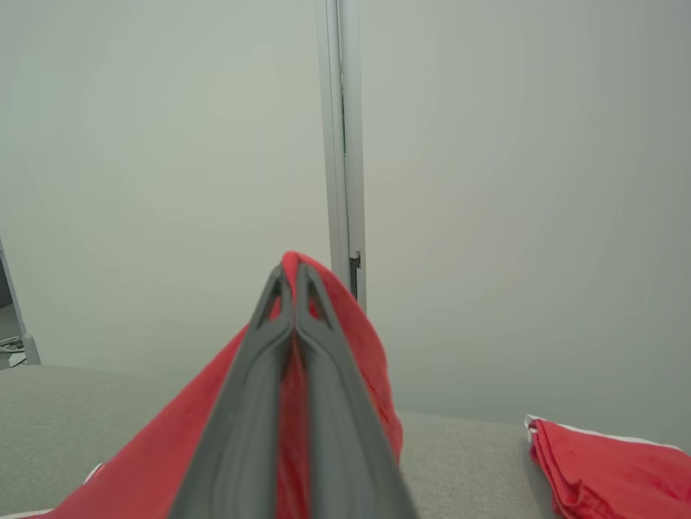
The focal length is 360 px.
Estimate the distance between the camera and the spot at pixel column 152, row 189. Answer in cm. Format: JSON
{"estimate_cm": 71.8}
So how far is the spot at pixel column 485, row 471 from the spot at pixel column 23, row 137? Answer in cm. Format: JSON
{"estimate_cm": 112.8}
i need the depth for the spot at pixel column 486, row 34
Answer in cm. Format: JSON
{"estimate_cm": 54.0}
